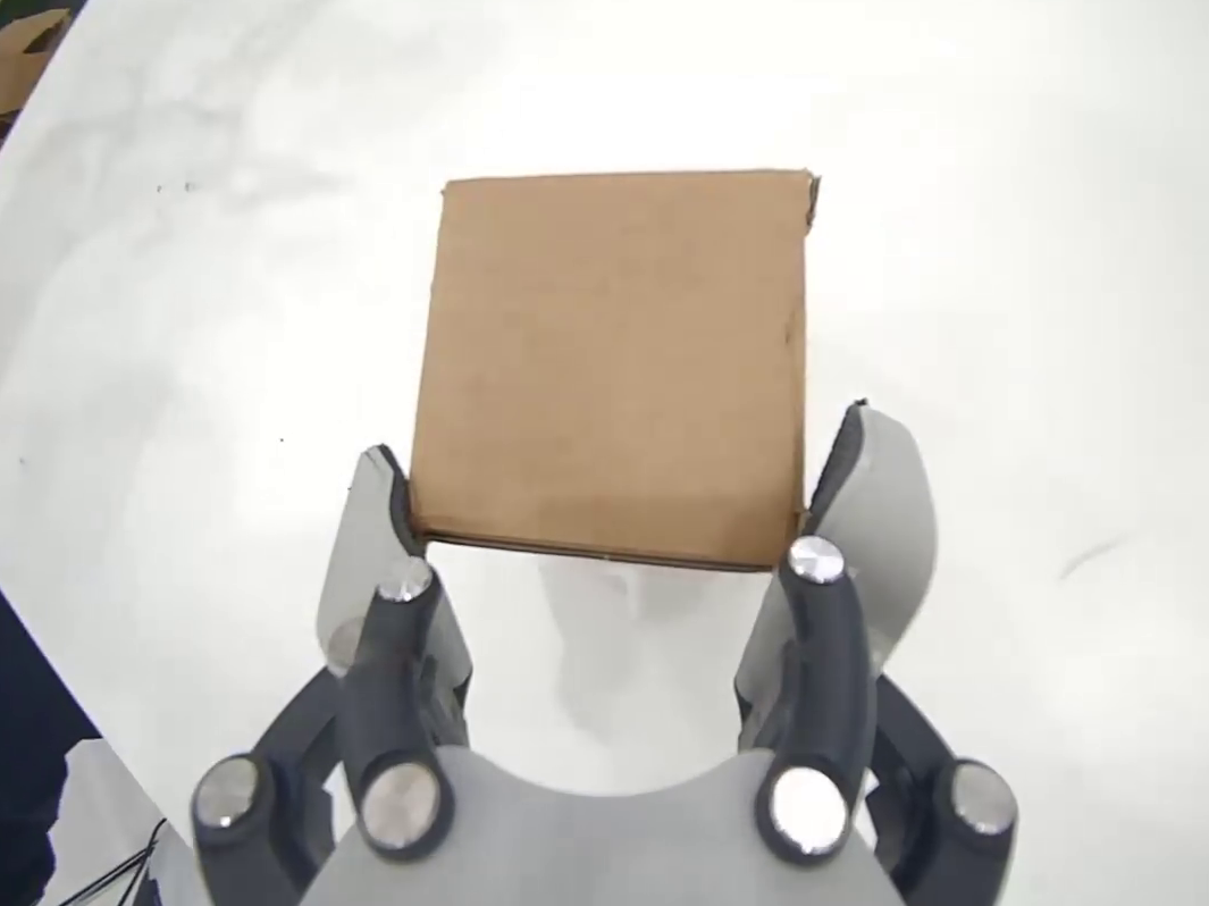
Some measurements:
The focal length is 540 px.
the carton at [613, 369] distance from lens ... 10.5 centimetres
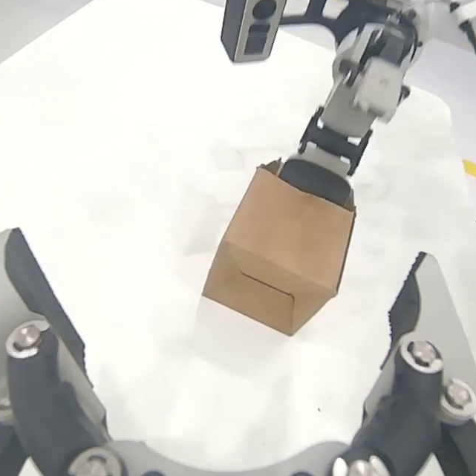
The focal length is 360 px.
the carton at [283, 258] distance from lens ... 23.1 centimetres
